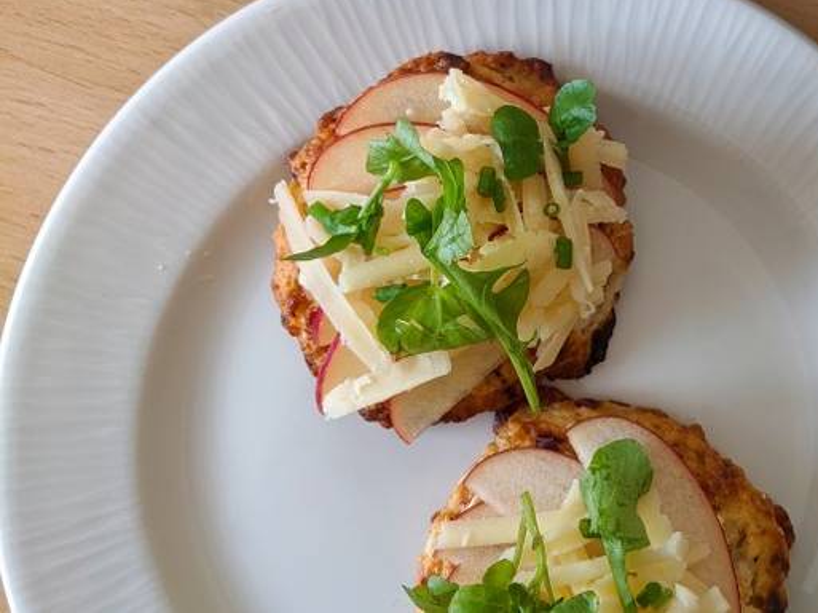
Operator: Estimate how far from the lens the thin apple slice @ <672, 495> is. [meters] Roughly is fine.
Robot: 0.47 m, roughly.
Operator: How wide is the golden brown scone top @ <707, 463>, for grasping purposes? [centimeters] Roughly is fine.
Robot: That'd be about 8 cm.
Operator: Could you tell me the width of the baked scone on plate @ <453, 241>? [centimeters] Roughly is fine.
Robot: Best guess: 9 cm.
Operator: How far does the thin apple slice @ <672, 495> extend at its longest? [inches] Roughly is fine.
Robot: It measures roughly 2 in.
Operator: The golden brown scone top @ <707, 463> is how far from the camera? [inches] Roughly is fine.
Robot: It's about 19 in away.
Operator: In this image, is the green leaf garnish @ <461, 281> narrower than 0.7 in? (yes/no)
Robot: no
